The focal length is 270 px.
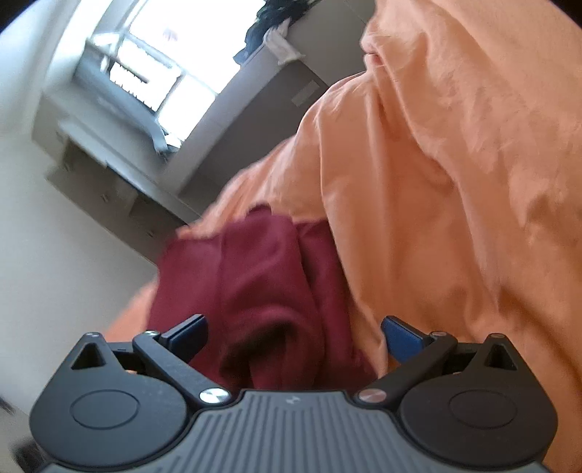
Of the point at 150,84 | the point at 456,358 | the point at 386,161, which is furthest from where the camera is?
the point at 150,84

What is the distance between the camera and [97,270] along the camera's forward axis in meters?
1.690

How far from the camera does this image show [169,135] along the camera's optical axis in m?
2.002

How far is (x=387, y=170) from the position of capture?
193 mm

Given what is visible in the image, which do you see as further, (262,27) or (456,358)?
(262,27)

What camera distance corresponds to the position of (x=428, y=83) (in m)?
0.173

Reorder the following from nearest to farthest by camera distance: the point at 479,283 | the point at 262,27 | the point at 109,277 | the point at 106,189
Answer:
the point at 479,283 < the point at 262,27 < the point at 109,277 < the point at 106,189

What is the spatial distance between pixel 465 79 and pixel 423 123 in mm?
51

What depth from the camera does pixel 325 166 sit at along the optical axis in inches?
9.68

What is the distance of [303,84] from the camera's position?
1.845 meters

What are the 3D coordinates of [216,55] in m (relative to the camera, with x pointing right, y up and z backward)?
(-0.692, 1.753, -1.849)

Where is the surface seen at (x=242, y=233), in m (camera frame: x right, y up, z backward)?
(-0.043, 0.016, -0.219)

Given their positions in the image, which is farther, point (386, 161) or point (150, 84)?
point (150, 84)

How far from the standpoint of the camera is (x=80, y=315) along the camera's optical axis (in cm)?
142.1

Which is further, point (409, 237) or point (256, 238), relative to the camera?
point (256, 238)

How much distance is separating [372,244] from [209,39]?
2.592 meters

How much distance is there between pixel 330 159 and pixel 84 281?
2103 mm

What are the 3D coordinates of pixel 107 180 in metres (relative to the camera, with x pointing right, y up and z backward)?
(-1.803, 0.698, -2.068)

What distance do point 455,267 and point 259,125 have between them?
2.261m

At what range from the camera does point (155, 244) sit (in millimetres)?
2209

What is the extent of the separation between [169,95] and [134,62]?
54.5cm

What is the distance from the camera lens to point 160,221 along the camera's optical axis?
235.9 cm

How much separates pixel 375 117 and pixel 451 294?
17.1 cm
